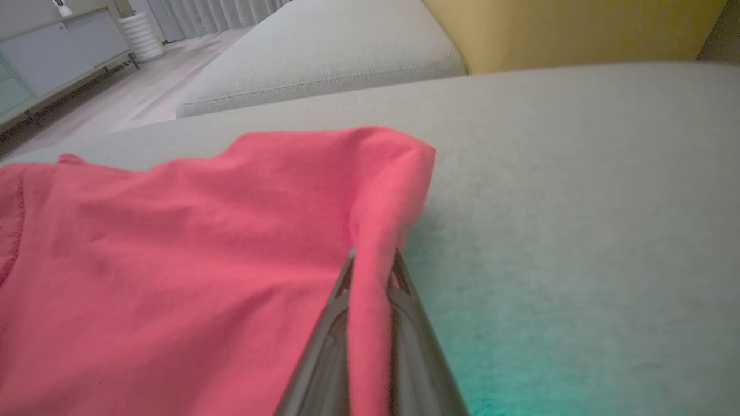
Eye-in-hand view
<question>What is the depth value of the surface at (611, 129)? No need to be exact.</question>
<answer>~19 cm</answer>
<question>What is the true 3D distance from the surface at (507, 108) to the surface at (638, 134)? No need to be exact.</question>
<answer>~9 cm</answer>
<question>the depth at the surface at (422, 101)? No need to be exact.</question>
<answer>~25 cm</answer>
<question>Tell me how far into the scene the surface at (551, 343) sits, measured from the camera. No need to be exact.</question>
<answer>~10 cm</answer>
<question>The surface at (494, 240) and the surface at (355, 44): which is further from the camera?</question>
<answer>the surface at (355, 44)</answer>
